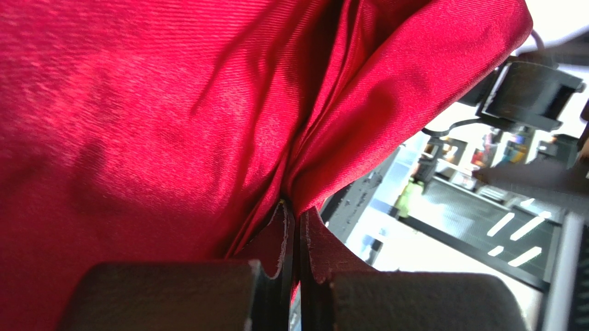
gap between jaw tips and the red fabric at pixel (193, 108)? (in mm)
around 84 mm
